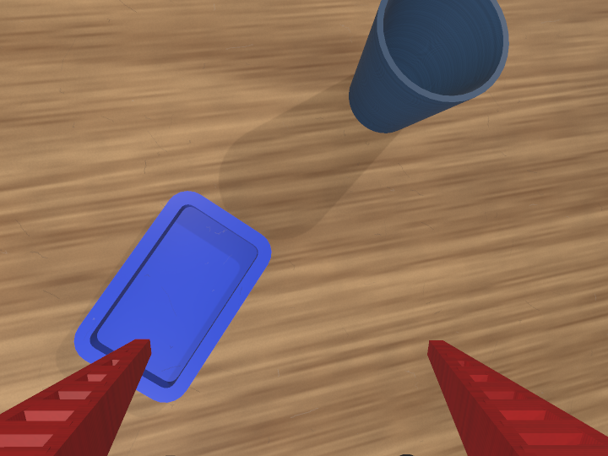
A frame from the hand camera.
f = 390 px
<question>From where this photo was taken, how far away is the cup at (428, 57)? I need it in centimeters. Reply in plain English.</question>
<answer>About 23.5 centimetres from the camera.</answer>
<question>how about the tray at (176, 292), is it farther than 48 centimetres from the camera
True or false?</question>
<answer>False</answer>
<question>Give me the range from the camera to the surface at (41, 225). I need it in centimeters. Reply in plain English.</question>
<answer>About 21.8 centimetres.</answer>
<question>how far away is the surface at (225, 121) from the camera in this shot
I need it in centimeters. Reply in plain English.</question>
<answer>I'd estimate 24.0 centimetres.</answer>
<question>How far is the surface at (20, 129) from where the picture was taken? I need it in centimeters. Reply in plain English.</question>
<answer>The camera is 21.9 centimetres from the surface at (20, 129).</answer>
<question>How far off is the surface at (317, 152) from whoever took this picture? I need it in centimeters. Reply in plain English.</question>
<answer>The camera is 24.8 centimetres from the surface at (317, 152).</answer>
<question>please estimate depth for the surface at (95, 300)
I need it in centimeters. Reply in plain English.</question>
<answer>22.0 centimetres.</answer>
